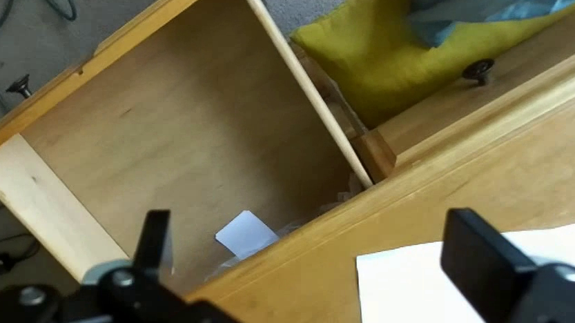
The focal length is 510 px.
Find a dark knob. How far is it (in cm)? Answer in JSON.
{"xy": [478, 70], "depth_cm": 50.3}
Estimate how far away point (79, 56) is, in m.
1.15
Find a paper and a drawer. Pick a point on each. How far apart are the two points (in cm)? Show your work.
Paper: at (244, 236), depth ~ 67.0 cm
Drawer: at (186, 125), depth ~ 61.0 cm
Gap across the image ~ 15.9 cm
Depth gap = 67.0 - 61.0 = 6.0 cm
Total distance = sqrt(gap across the image**2 + depth gap**2) = sqrt(15.9**2 + 6.0**2) = 17.0 cm
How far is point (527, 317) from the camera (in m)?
0.09
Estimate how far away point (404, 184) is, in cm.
46.1
